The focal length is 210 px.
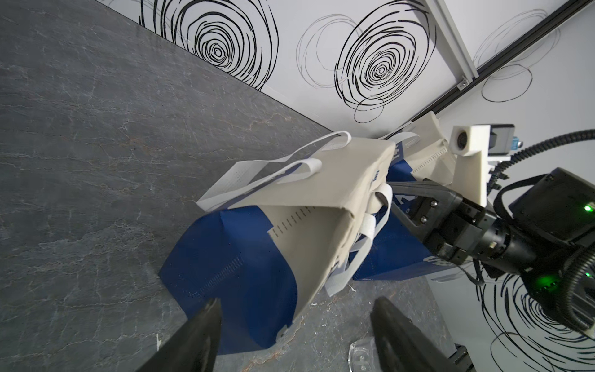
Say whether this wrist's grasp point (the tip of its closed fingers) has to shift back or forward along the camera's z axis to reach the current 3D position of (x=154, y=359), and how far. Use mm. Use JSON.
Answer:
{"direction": "back", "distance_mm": 34}

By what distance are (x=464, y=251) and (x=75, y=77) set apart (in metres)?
0.554

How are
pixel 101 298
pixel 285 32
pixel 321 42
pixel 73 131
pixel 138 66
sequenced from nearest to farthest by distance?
pixel 101 298, pixel 73 131, pixel 138 66, pixel 285 32, pixel 321 42

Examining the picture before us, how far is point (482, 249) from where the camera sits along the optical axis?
245 millimetres

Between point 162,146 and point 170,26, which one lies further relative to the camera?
point 170,26

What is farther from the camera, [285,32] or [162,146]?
[285,32]

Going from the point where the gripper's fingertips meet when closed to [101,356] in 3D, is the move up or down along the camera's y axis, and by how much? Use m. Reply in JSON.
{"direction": "down", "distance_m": 0.101}

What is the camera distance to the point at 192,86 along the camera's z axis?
44.2 cm

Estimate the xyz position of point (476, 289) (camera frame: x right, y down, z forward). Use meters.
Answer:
(0.564, 0.295, 0.647)

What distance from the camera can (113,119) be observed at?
30.8cm

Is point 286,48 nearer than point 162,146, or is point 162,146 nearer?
point 162,146

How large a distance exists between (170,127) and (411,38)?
69.3 centimetres

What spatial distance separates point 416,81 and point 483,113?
25.3cm

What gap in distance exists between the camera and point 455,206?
0.236m

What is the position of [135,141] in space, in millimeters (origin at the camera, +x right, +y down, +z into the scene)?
(-242, -65, 313)

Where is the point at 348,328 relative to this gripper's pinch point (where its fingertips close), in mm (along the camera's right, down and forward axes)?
(102, 203, 304)

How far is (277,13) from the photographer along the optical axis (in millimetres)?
505

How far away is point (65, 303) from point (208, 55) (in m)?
0.544

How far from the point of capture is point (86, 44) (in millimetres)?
337

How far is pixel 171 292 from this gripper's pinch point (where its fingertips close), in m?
0.210

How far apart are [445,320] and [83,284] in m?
0.918

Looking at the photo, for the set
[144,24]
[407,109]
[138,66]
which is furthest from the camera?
[407,109]

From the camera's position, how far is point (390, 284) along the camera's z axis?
55.9cm

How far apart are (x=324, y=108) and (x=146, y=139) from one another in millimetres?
587

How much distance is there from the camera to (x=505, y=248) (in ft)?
0.789

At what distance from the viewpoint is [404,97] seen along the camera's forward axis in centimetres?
79.3

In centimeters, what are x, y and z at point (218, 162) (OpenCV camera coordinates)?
(-14.5, -4.5, 39.0)
